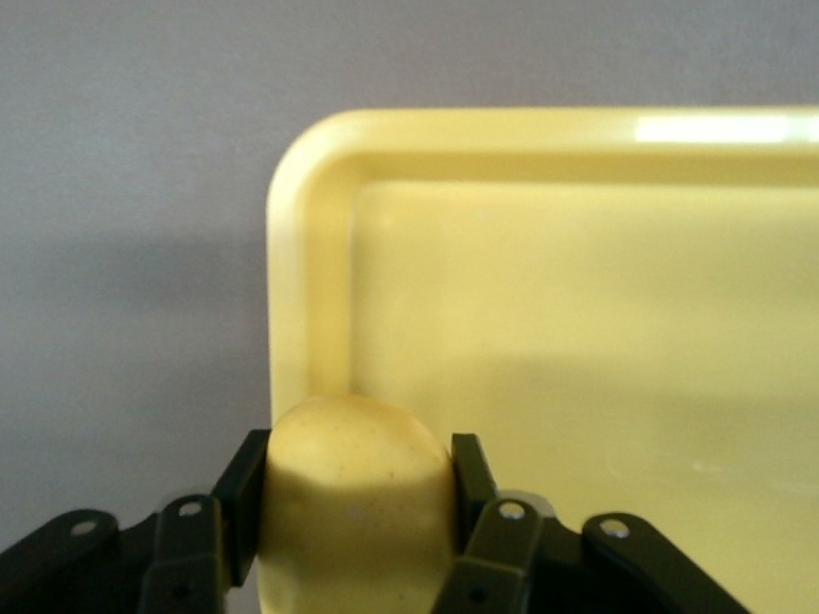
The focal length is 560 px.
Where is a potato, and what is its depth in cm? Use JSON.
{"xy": [358, 512], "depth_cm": 12.7}
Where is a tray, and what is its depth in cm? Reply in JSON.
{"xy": [612, 293], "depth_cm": 21.6}
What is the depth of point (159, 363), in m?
0.262
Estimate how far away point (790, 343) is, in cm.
20.6
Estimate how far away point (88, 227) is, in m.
0.259
